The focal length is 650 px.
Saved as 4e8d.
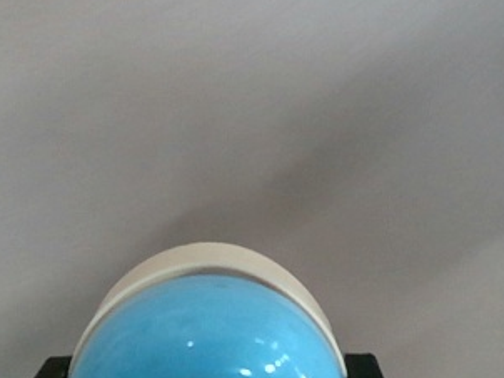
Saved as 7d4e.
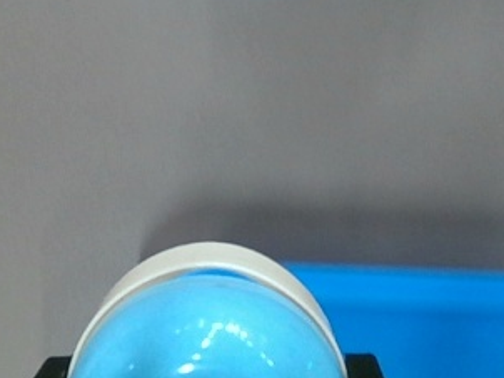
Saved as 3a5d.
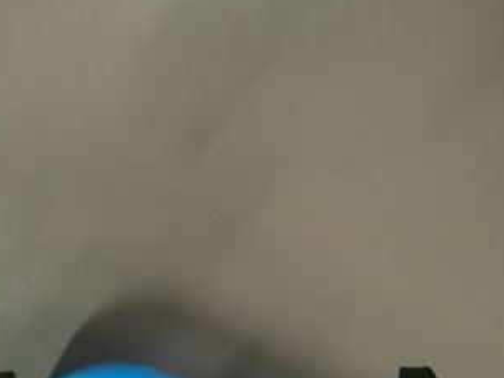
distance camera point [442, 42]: Point [442, 42] lies at roughly 0.258 m from the camera.
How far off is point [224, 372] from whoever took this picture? Point [224, 372] appears at a camera distance of 0.277 m.
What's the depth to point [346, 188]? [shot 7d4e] From where the picture was taken, point [346, 188] is about 0.281 m away.
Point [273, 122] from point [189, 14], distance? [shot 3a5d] The Euclidean distance from point [273, 122] to point [189, 14] measures 0.053 m.
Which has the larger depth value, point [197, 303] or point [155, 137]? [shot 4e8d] Between point [197, 303] and point [155, 137], the one lying at greater depth is point [155, 137].
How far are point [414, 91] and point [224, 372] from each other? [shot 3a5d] distance from point [414, 91] to point [224, 372] is roughly 0.141 m
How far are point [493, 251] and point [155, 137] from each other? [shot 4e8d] Between point [493, 251] and point [155, 137], the distance is 0.121 m.
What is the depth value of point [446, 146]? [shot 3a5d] The scene depth at point [446, 146] is 0.268 m.
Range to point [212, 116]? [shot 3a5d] Point [212, 116] lies at roughly 0.253 m from the camera.
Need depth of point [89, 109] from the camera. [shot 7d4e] Measured from the camera, point [89, 109] is 0.278 m away.
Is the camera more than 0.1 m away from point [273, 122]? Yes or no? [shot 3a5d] yes
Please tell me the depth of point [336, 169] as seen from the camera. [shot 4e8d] The distance from the camera to point [336, 169] is 0.218 m.
